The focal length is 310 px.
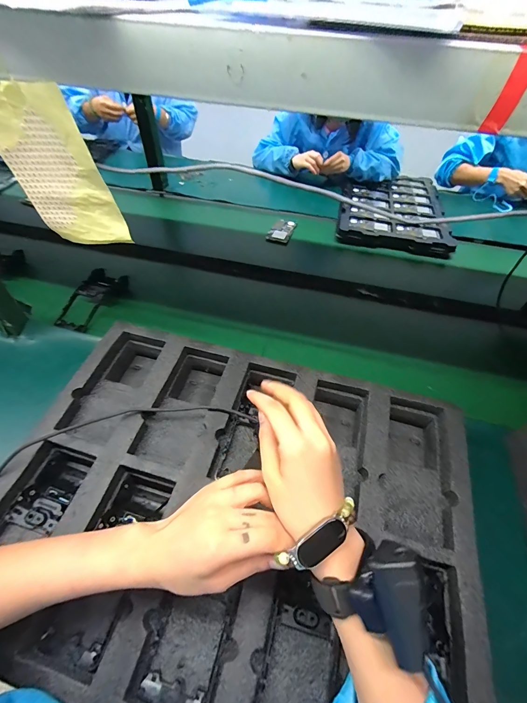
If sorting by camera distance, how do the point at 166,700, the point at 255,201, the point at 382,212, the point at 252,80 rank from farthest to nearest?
the point at 255,201 → the point at 382,212 → the point at 166,700 → the point at 252,80

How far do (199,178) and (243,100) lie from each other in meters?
1.002

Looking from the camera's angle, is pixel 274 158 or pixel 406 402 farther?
pixel 274 158

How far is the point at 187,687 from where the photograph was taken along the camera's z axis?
0.309m

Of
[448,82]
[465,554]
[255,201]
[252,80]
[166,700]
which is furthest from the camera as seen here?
[255,201]

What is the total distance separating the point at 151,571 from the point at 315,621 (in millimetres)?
199

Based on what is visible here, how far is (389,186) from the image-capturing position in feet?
3.762

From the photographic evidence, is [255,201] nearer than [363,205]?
No

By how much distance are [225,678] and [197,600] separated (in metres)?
0.073

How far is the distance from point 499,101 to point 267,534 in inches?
15.19

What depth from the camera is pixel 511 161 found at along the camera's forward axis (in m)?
1.075

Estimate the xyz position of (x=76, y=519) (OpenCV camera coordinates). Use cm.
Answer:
(-22.3, 20.0, 37.0)

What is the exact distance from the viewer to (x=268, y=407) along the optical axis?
0.289 meters

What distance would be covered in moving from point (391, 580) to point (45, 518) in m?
0.406

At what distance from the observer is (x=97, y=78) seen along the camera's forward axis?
27.6 centimetres

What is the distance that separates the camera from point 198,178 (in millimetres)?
1157

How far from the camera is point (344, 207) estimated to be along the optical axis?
3.213ft

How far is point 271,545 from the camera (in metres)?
0.247

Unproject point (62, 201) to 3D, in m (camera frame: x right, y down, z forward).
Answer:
(-0.267, -0.198, 0.411)

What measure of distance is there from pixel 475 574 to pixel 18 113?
71.2 cm

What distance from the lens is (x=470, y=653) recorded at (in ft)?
1.023

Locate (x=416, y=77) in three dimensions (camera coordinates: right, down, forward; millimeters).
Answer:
(119, -212, 240)

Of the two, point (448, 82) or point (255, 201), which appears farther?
point (255, 201)
